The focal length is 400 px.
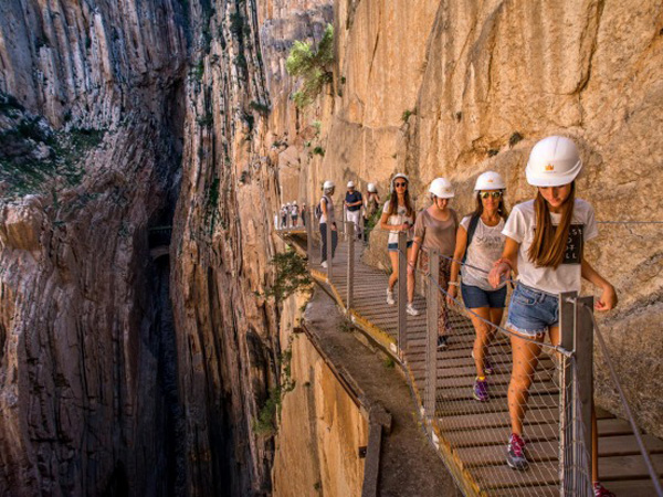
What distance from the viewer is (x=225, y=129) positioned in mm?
26484

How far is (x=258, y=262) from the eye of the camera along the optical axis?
69.1ft

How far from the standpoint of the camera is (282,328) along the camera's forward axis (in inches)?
590

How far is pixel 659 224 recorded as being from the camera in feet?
9.62

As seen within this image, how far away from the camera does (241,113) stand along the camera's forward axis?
24.6 m

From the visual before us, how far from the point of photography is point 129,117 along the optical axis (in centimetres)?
2708

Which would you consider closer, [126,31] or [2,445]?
[2,445]

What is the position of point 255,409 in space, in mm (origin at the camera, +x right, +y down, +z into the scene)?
(-3631, 7713, 18953)

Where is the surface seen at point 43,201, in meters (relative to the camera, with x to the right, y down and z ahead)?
(-14.21, -2.32, 19.50)

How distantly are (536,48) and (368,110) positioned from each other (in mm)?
6117

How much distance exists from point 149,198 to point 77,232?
7.61 metres

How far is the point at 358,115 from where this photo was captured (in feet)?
35.8

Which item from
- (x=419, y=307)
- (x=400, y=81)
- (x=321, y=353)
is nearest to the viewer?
(x=419, y=307)

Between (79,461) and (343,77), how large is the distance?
66.5 feet

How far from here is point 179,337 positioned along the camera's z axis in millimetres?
26266

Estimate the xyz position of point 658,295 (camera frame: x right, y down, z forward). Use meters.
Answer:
(2.39, 0.34, 2.89)

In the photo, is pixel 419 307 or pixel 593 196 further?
pixel 419 307

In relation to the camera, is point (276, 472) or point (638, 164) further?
point (276, 472)

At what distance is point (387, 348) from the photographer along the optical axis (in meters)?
4.25

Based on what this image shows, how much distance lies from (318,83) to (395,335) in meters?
13.5

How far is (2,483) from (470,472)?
21288 mm

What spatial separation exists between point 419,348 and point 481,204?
1.65 meters

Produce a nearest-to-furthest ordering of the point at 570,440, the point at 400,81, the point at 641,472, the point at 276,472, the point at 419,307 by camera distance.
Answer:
the point at 570,440
the point at 641,472
the point at 419,307
the point at 400,81
the point at 276,472
